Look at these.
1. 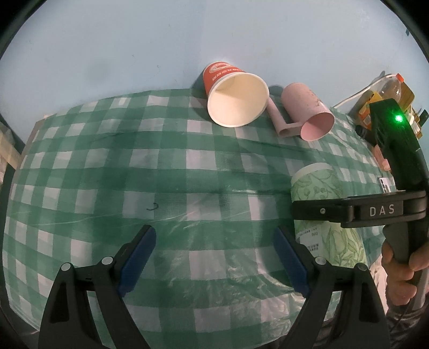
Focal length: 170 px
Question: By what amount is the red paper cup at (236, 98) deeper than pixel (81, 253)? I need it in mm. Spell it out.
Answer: One hundred twenty-seven millimetres

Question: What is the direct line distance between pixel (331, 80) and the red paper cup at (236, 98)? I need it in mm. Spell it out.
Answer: Two hundred seventy-six millimetres

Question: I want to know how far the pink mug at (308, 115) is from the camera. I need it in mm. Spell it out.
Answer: Two hundred nine millimetres

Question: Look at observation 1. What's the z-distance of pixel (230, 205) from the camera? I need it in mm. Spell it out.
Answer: One hundred seventy-eight millimetres

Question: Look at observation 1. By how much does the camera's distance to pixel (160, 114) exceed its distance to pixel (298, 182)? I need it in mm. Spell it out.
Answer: Sixty-one millimetres

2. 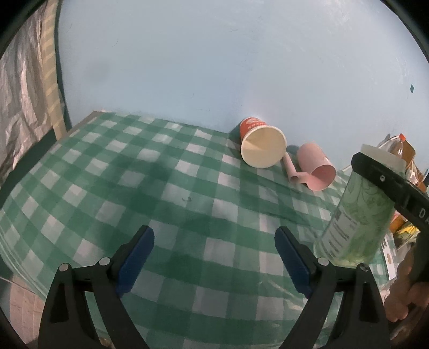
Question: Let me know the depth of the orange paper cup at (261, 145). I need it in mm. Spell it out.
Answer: Three hundred forty-five millimetres

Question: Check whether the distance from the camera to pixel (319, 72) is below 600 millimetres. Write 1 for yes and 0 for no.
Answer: 1

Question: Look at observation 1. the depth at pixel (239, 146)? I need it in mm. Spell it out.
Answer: Two hundred nineteen millimetres

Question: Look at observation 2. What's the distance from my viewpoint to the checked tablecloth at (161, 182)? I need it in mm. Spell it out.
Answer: Two hundred twenty-five millimetres

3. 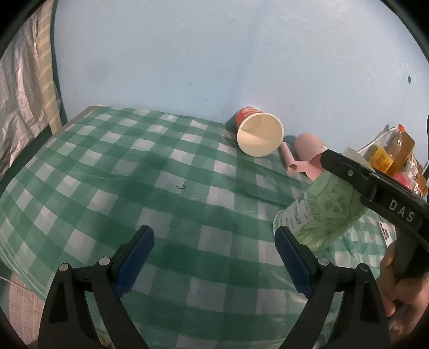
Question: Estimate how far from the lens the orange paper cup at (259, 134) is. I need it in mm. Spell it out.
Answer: Three hundred thirty-eight millimetres

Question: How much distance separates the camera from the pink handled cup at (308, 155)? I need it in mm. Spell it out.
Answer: Two hundred eighty-six millimetres

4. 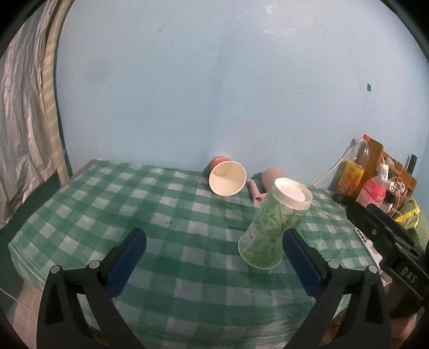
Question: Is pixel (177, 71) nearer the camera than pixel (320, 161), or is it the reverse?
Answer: Pixel (177, 71)

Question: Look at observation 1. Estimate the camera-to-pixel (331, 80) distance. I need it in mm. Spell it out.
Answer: Two hundred sixty-nine millimetres

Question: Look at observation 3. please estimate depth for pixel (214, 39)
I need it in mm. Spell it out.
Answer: Two hundred thirty-six millimetres

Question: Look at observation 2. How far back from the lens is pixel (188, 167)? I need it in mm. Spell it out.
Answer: Two hundred sixty-two millimetres

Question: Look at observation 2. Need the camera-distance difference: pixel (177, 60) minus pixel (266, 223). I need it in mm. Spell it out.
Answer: Forty-three millimetres

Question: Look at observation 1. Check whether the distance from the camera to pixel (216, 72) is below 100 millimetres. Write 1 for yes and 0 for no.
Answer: 0

